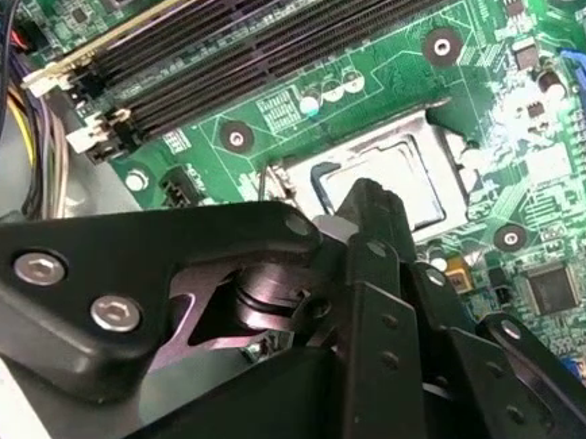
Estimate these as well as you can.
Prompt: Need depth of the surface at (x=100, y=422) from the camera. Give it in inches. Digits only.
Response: 2.8

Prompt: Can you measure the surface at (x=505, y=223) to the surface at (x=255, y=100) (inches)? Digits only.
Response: 3.9

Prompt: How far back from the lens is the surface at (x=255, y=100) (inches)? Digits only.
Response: 7.2

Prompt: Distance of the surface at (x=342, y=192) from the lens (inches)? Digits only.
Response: 7.4

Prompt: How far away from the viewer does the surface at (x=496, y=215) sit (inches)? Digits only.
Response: 7.5

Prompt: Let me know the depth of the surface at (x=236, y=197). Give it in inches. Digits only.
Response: 8.0

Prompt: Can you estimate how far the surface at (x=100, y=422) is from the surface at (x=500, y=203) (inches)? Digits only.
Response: 6.1

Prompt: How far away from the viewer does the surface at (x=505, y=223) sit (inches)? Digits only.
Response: 7.5

